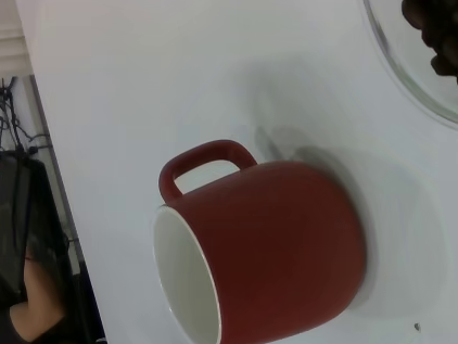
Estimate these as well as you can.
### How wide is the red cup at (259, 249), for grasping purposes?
about 4.4 inches

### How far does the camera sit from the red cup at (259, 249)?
about 12.1 inches

